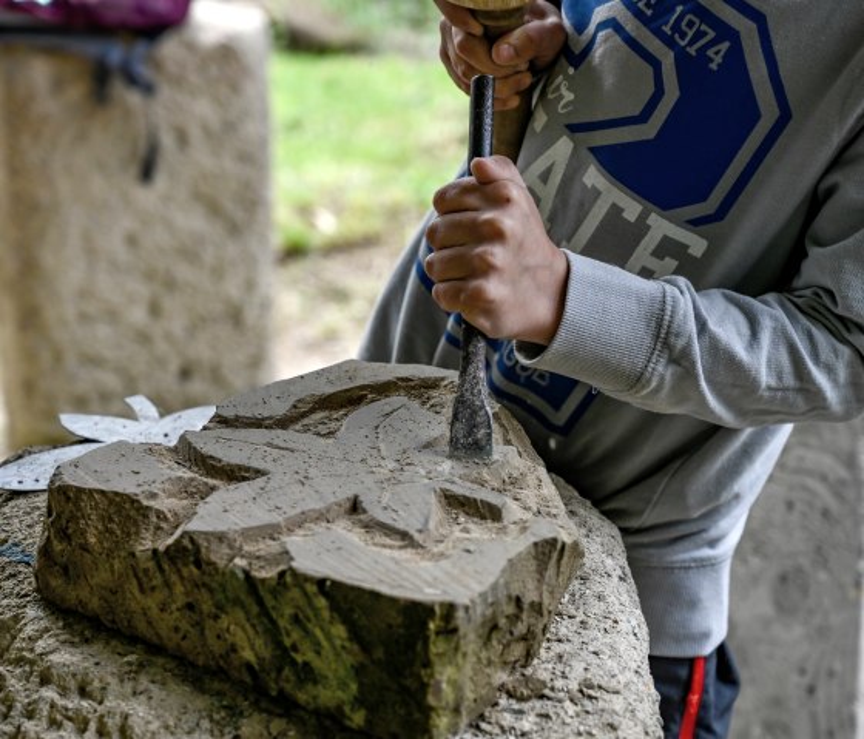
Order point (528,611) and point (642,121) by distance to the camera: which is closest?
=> point (528,611)
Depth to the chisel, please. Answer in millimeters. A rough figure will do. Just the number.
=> 933
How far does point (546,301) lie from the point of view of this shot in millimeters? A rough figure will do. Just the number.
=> 910
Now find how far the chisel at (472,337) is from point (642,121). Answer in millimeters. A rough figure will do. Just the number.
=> 160
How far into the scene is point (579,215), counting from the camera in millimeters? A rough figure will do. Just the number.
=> 1013
